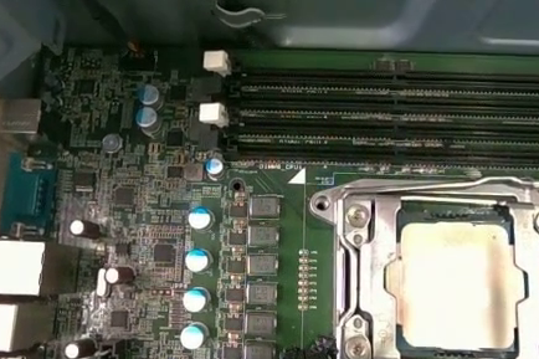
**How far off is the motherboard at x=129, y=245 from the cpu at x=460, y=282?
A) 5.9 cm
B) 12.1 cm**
B)

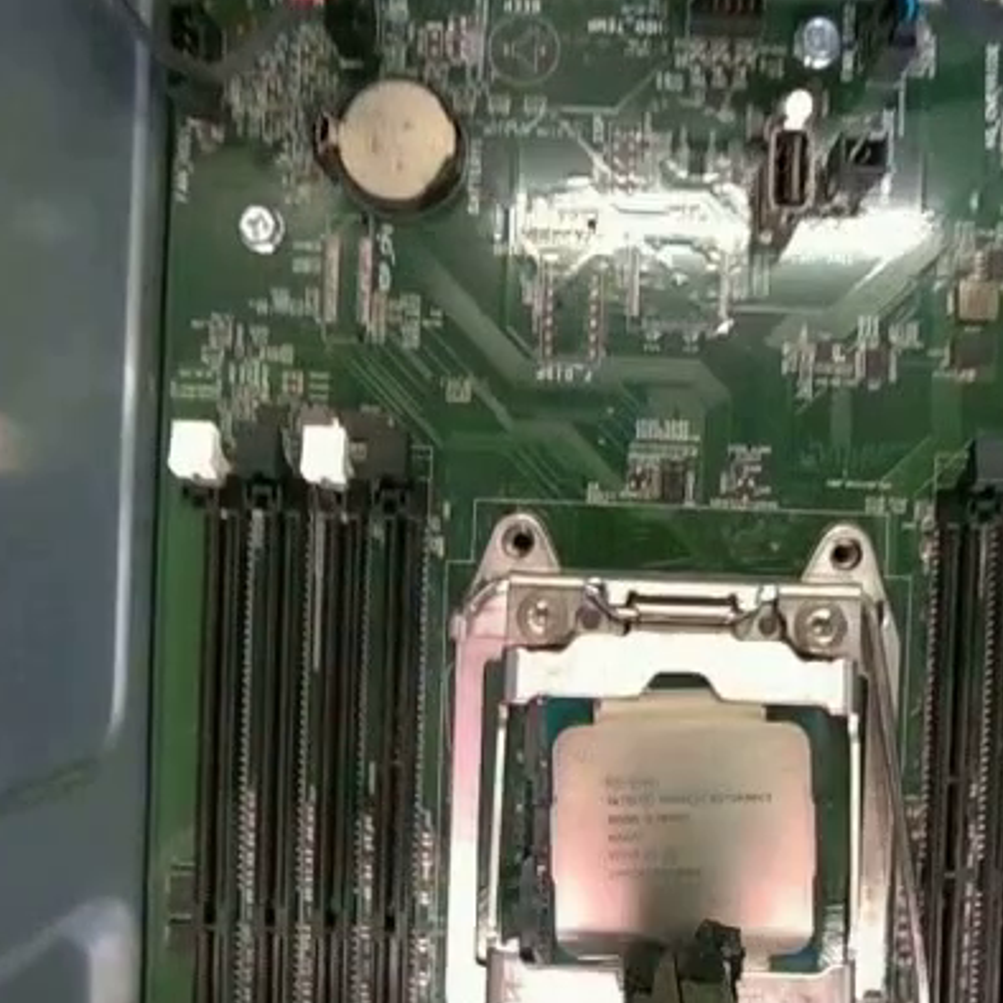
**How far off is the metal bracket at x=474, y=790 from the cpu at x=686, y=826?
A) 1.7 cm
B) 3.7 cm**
B)

